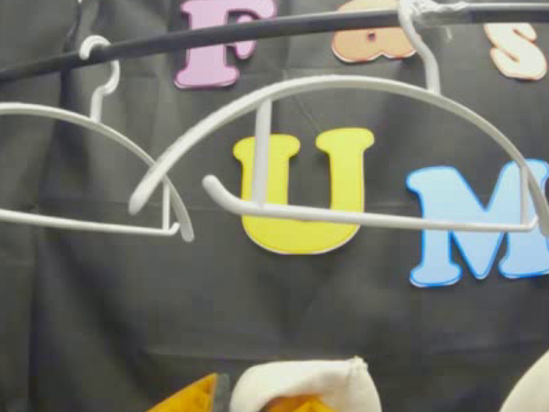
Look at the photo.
Query: Using depth, how far is the black rail at 455,17 from the spot at pixel 422,96?
A) 1.0cm
B) 4.4cm
C) 9.5cm
D) 2.1cm
Result: C) 9.5cm
Query: Range to the black rail at 455,17?
A) 59.7cm
B) 31.0cm
C) 115.1cm
Result: B) 31.0cm
Query: Camera-to-spot at pixel 4,2 range?
A) 43.6cm
B) 370.1cm
C) 89.0cm
D) 181.5cm
Result: C) 89.0cm
